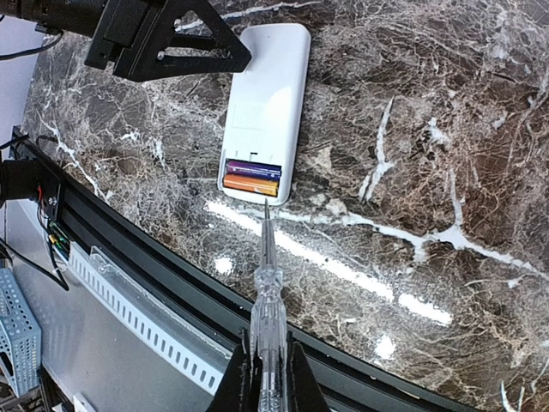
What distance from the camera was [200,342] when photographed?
0.829 ft

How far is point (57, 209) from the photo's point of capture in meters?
0.342

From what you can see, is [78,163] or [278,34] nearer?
[278,34]

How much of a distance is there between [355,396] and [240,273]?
0.463ft

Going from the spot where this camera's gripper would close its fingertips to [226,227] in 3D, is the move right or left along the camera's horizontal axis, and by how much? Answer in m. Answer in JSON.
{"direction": "left", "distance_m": 0.032}

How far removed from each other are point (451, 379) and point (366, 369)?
0.227 feet

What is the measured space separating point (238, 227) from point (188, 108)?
0.371ft

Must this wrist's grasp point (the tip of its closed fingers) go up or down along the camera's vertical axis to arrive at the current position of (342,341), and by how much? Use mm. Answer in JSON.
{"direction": "down", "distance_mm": 49}

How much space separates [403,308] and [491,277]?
6.6cm

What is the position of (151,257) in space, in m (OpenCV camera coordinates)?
(-0.114, 0.050, 0.274)

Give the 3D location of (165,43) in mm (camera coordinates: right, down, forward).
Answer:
(-57, -91, 141)

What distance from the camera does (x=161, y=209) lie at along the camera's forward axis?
0.263 metres

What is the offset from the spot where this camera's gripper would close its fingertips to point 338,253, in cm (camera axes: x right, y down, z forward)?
(4.9, -1.9, 10.4)

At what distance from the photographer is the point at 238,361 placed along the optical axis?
0.075 m

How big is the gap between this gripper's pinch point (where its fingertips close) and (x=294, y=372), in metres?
0.026

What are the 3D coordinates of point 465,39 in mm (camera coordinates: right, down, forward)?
(136, -114, 147)

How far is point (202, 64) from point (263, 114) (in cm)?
5.4

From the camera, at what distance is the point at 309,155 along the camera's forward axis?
20.2 centimetres

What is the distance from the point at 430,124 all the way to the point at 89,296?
0.416 metres

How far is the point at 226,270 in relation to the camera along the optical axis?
23.7 cm

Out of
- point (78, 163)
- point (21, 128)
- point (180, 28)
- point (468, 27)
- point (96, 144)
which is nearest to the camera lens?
point (468, 27)

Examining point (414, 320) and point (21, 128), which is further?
point (21, 128)

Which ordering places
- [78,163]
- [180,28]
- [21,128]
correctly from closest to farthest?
[180,28] → [78,163] → [21,128]

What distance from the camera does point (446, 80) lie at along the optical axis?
15.7cm

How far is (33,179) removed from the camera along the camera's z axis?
0.348m

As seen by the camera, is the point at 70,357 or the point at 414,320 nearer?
the point at 414,320

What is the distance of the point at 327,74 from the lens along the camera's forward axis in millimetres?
191
